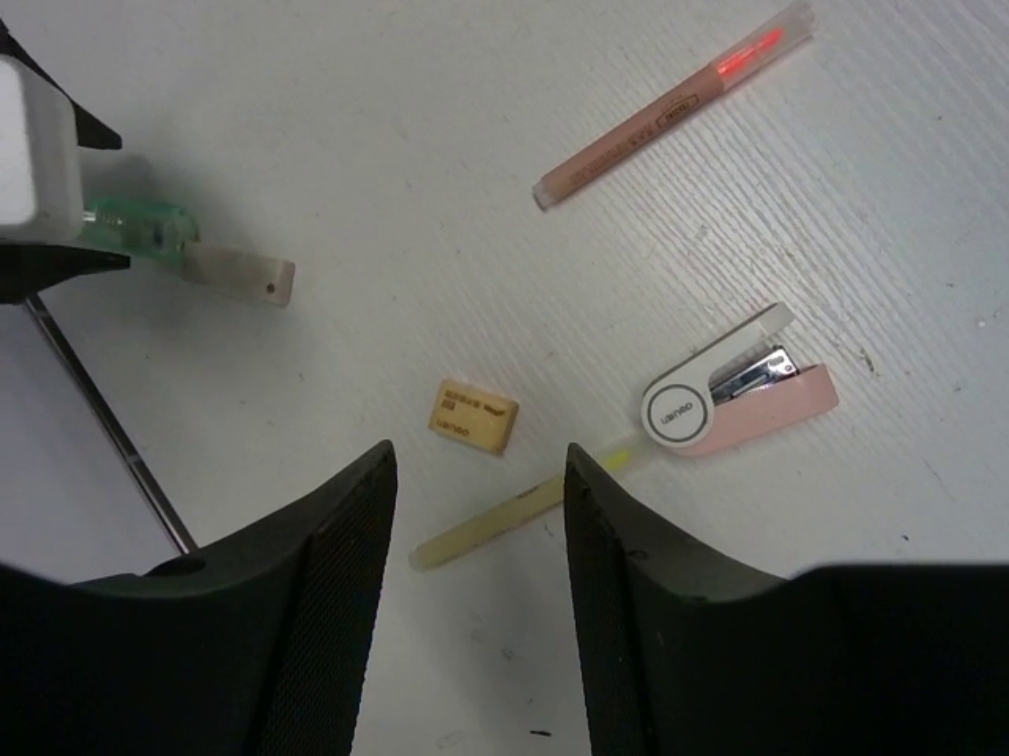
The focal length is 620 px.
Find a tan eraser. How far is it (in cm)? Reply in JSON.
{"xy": [475, 416], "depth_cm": 25.6}
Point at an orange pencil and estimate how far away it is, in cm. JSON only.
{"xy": [678, 107], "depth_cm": 23.5}
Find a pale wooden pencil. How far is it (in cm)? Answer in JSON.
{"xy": [505, 522], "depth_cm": 26.2}
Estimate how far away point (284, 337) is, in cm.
29.1
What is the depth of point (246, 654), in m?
0.065
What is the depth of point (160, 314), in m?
0.309
